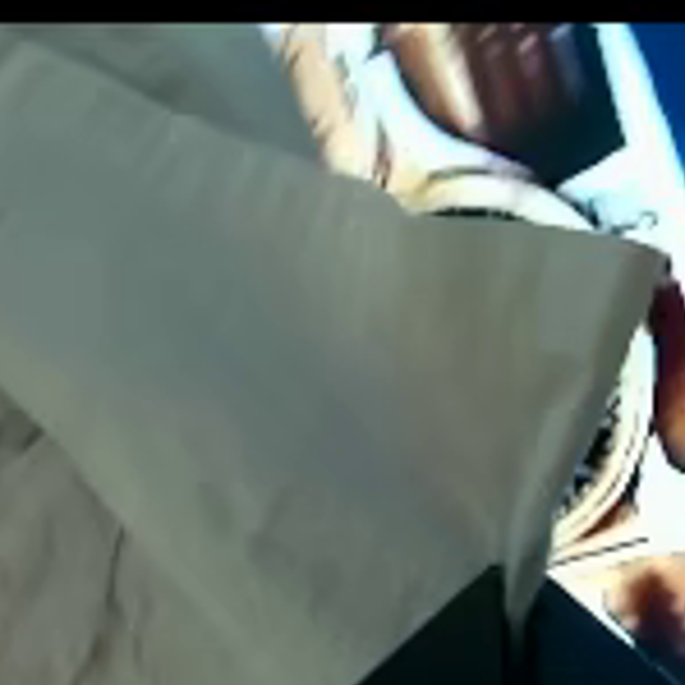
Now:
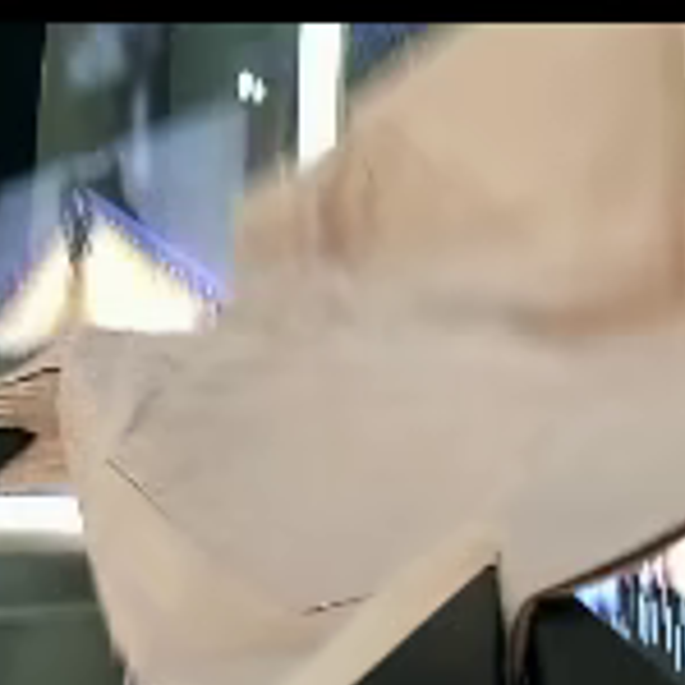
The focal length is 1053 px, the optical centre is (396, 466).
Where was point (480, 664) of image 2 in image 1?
on the gripper
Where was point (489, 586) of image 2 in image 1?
on the gripper
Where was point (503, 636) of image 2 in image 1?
on the gripper
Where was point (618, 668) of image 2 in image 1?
on the gripper
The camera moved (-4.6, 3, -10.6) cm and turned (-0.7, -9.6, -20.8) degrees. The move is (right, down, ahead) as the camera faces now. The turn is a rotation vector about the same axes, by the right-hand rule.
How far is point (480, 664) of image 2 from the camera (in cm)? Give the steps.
In image 1: it moves with the camera, so can't triangulate
Depth by eye ≈ 12.7 cm
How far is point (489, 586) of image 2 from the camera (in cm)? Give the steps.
In image 1: it moves with the camera, so can't triangulate
Depth by eye ≈ 15.5 cm
